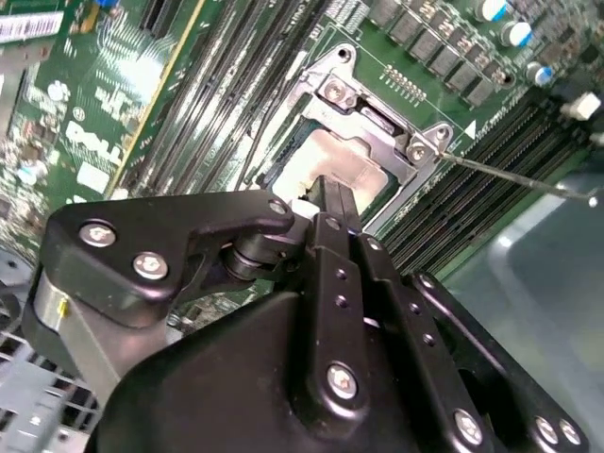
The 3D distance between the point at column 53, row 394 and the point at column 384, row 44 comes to 0.270 m.
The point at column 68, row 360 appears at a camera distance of 0.077 m.
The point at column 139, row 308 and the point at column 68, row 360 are 0.026 m apart.
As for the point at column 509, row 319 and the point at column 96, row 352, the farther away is the point at column 509, row 319.
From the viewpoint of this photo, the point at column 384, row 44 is 0.149 m away.
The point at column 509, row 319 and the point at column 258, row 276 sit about 0.124 m from each other.
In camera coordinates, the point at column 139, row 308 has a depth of 0.066 m.
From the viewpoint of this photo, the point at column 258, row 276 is 0.109 m away.
